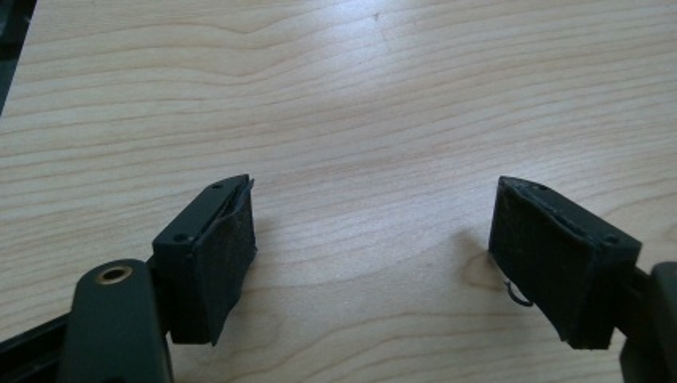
pixel 326,347 vs pixel 31,102 nearer camera: Pixel 326,347.
estimated 3D distance, pixel 31,102 to pixel 492,203: 181 mm.
camera range to pixel 285,190: 119 mm.
depth diff pixel 597,123 - pixel 527,267: 50 mm.
line length pixel 597,123 to pixel 527,267: 86 mm.
pixel 492,203 depth estimate: 117 mm.
distance pixel 285,190 to pixel 72,126: 89 mm.
